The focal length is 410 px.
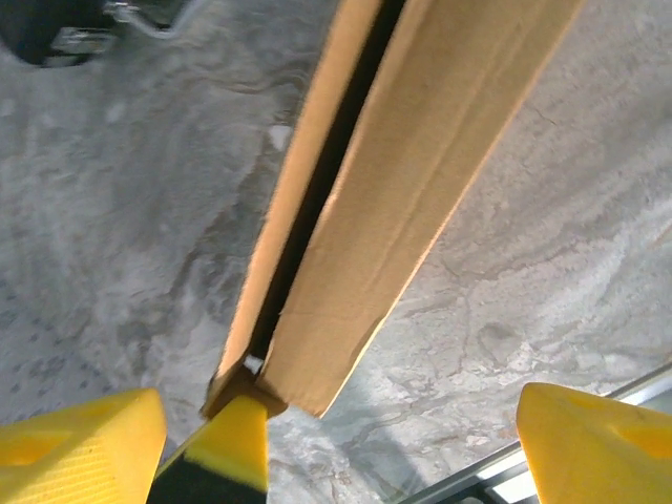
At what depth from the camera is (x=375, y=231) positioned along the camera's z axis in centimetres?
13.0

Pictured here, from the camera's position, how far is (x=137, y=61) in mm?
336

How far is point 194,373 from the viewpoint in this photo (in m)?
0.50

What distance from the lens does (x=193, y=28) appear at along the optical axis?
0.981 ft

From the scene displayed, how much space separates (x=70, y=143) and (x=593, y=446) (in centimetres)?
49.9

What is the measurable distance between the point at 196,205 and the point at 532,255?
0.925 feet

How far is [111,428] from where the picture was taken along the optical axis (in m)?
0.08

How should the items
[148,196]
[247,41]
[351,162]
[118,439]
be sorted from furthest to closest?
[148,196] > [247,41] > [351,162] > [118,439]

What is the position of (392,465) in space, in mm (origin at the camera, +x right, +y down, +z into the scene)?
(54, 212, 405)

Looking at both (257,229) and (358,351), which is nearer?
(358,351)

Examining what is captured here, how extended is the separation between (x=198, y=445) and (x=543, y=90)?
237mm

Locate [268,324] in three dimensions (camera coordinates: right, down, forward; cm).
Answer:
(-3.0, 3.1, 17.8)

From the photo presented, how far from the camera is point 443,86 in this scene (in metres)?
0.10

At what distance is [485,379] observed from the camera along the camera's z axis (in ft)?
1.02

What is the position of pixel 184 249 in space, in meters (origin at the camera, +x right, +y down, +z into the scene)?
(-0.154, -0.003, 0.411)

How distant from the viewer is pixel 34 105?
1.389 ft

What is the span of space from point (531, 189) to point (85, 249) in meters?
0.49

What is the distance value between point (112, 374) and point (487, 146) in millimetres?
665

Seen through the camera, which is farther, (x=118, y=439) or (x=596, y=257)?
(x=596, y=257)

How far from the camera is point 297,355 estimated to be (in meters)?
0.17

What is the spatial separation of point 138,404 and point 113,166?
1.268ft

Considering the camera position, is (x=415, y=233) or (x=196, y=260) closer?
(x=415, y=233)

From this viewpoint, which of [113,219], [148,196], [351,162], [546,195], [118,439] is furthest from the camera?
[113,219]
